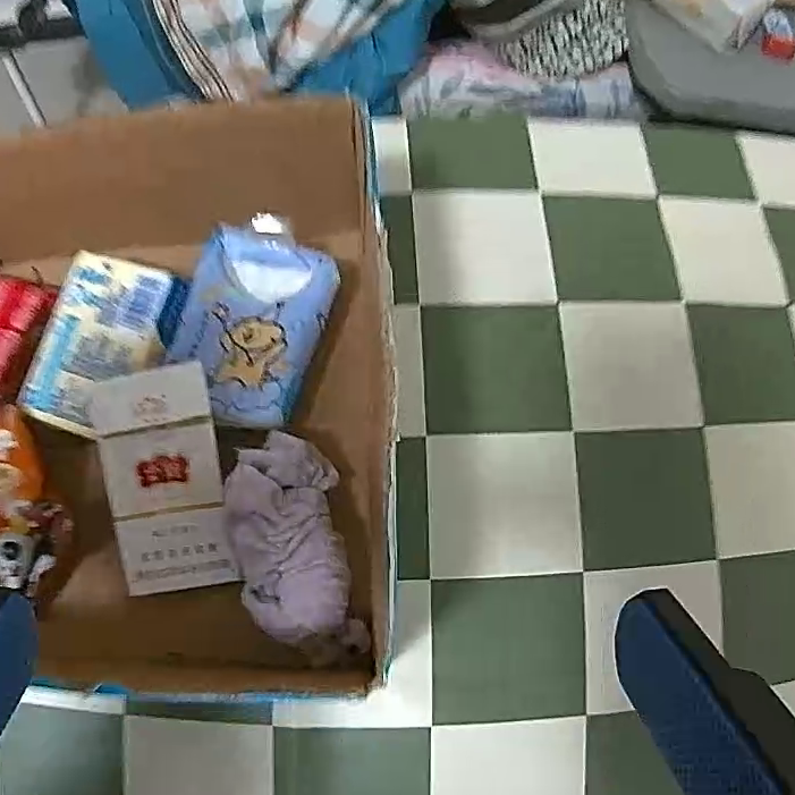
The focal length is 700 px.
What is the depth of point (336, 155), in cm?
32.7
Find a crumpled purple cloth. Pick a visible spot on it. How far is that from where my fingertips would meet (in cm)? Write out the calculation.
Where the fingertips would meet: pixel (329, 586), depth: about 12.9 cm
Crumpled purple cloth: pixel (287, 532), depth: about 28.8 cm
Forward = object depth - fingertip depth = 28.8 - 12.9 = 15.9 cm
Right of the fingertips: about -1.6 cm
Down from the fingertips: about 2.1 cm
Total distance = sqrt(forward^2 + right^2 + down^2) = sqrt(15.9^2 + (-1.6)^2 + 2.1^2) = 16.1 cm
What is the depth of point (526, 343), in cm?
36.5
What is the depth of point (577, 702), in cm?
30.5
